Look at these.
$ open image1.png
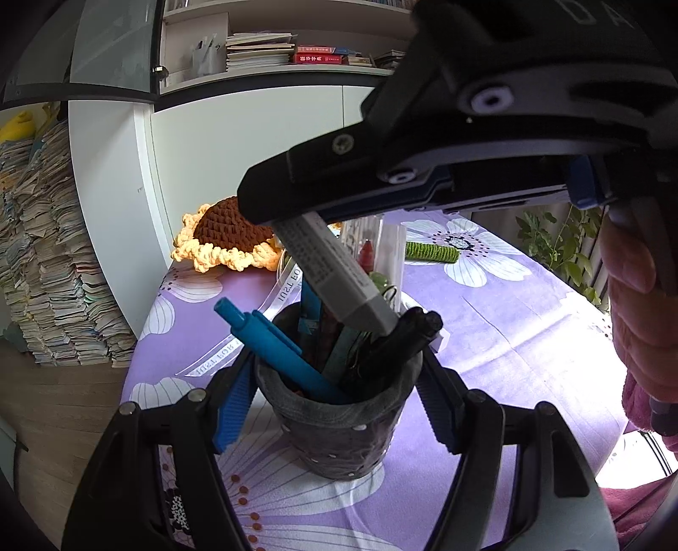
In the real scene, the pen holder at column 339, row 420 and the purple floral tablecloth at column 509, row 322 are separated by 25.0 centimetres, point to point.
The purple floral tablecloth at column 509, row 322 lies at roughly 24.2 centimetres from the camera.
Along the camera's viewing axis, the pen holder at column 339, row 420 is 7.8 centimetres out.
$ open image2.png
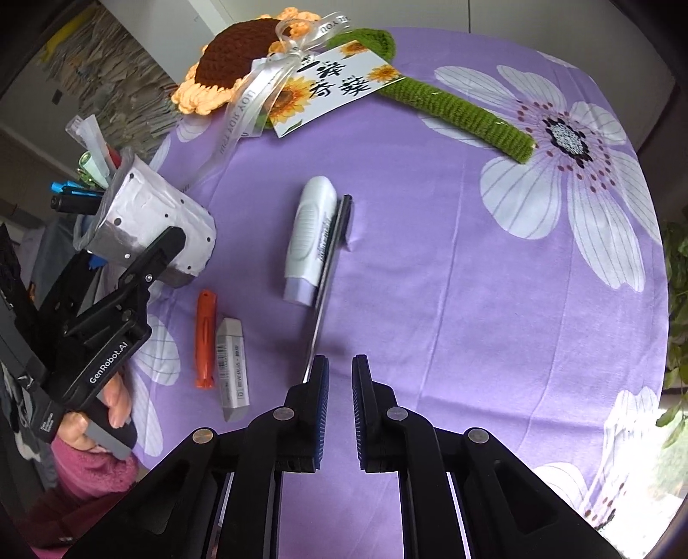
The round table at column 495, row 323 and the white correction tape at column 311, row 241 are 11.0 centimetres apart.
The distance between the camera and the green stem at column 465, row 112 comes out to 13.9 centimetres.
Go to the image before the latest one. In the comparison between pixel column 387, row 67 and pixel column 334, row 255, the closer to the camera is pixel column 334, row 255.
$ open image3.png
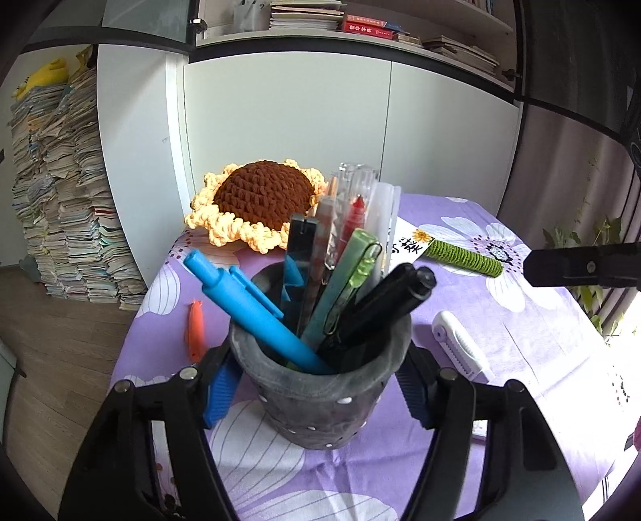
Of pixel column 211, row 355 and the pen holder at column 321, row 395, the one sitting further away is pixel column 211, row 355.
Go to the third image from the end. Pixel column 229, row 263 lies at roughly 29.1 centimetres from the camera.
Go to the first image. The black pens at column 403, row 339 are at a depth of 8.3 centimetres.
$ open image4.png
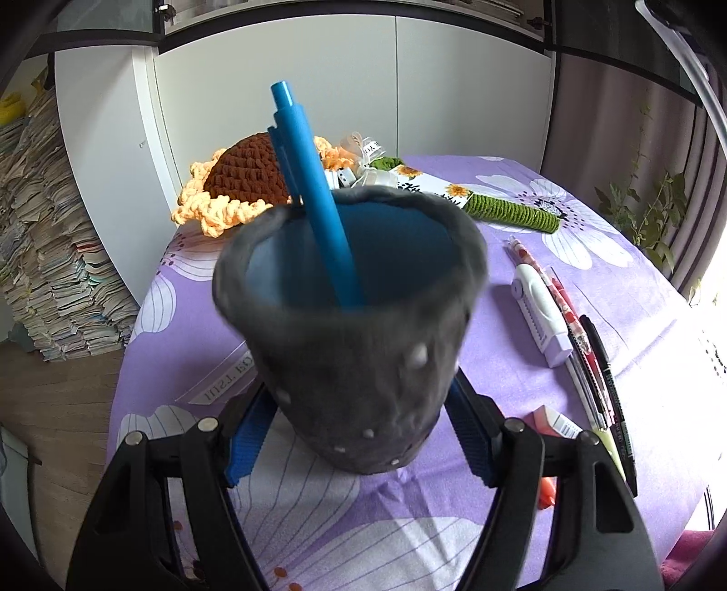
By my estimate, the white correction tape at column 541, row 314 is 15.0 centimetres from the camera.
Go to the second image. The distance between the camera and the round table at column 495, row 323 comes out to 12.6 centimetres.
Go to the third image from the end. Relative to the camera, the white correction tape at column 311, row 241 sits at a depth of 14.0 centimetres.
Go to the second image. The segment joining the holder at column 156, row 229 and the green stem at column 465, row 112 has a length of 22.0 centimetres.
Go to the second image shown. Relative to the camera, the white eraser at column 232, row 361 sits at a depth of 14.6 centimetres.
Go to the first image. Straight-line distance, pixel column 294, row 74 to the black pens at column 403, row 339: 73.2 centimetres.
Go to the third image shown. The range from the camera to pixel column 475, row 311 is 22.2 centimetres.
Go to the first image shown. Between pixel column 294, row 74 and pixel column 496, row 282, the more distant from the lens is pixel column 294, row 74.
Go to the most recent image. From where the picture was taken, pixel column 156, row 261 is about 53.7 centimetres away.
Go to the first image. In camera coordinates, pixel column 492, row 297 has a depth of 28.3 centimetres.
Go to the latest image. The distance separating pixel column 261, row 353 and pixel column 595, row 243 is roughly 36.6 centimetres.
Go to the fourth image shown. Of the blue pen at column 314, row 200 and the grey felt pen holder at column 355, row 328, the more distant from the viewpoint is the blue pen.
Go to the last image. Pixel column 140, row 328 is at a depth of 17.4 centimetres.
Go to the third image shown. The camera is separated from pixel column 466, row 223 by 38.5 centimetres.
